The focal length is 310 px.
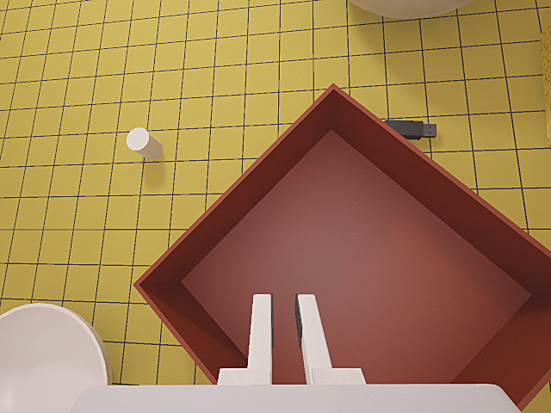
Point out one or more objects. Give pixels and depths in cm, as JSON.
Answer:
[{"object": "cap", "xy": [144, 144], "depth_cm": 29.9}, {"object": "bin", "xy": [364, 261], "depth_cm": 27.1}, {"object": "bowl", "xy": [48, 359], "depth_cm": 29.4}, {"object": "plug", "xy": [412, 129], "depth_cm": 28.1}]

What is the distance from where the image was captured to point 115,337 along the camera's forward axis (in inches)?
11.53

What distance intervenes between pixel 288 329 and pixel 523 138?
10.51 inches

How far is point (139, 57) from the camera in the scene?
353mm

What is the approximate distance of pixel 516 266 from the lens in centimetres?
23.0

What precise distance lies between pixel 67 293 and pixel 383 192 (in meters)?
0.32

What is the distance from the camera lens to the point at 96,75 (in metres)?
0.36

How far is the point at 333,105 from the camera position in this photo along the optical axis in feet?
0.84

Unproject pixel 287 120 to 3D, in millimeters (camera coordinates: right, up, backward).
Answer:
(12, 86, -311)

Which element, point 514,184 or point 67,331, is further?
point 67,331

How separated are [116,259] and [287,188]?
0.599ft

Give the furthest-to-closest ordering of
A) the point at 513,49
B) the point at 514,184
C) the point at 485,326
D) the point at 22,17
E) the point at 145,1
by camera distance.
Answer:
the point at 22,17
the point at 145,1
the point at 513,49
the point at 514,184
the point at 485,326

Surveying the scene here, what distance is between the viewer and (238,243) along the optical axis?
0.29 metres

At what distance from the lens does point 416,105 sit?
0.29 m

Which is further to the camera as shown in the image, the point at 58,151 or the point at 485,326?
the point at 58,151

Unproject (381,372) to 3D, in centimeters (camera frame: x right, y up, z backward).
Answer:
(8.6, -13.5, -25.2)

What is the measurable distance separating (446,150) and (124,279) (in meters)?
0.33

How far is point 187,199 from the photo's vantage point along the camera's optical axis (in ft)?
1.02
